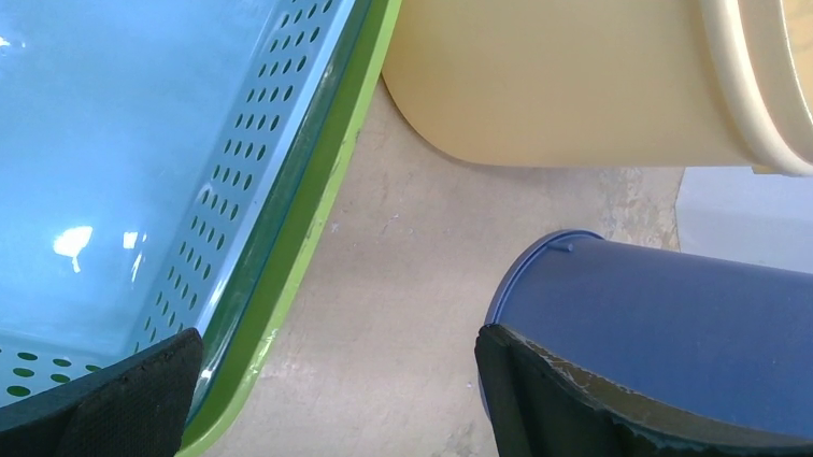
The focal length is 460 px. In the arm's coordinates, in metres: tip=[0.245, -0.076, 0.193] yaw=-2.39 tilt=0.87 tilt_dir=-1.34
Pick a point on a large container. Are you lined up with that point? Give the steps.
Large container: at (540, 79)
Where the gripper would land if lowered straight down: (260, 290)
Gap right in the image ≈ 0.128 m
Gap up in the image ≈ 0.105 m
Image right, in the arm's axes = (cos(yaw), sin(yaw)) = (cos(-2.39), sin(-2.39)) = (-0.731, -0.683)
Image up, in the arm's axes = (-sin(yaw), cos(yaw)) = (0.683, -0.731)
Move = gap right × image right + gap up × image up = 0.128 × (-0.731, -0.683) + 0.105 × (0.683, -0.731) = (-0.022, -0.164) m
Target = tip + move = (0.245, -0.076) + (-0.022, -0.164) = (0.223, -0.240) m
Length of the move = √((-0.022)² + (-0.164)²) = 0.165 m
Lined up (within 0.02 m)? 0.165 ≥ 0.02, so no
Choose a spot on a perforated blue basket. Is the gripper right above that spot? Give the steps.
Perforated blue basket: at (107, 114)
Where the gripper would land if lowered straight down: (260, 290)
Gap right in the image ≈ -0.060 m
Gap up in the image ≈ 0.087 m
Image right, in the arm's axes = (cos(yaw), sin(yaw)) = (cos(-2.39), sin(-2.39)) = (-0.731, -0.683)
Image up, in the arm's axes = (-sin(yaw), cos(yaw)) = (0.683, -0.731)
Move = gap right × image right + gap up × image up = -0.060 × (-0.731, -0.683) + 0.087 × (0.683, -0.731) = (0.103, -0.023) m
Target = tip + move = (0.245, -0.076) + (0.103, -0.023) = (0.348, -0.099) m
Length of the move = √(0.103² + (-0.023)²) = 0.106 m
Lined up (within 0.02 m)? 0.106 ≥ 0.02, so no
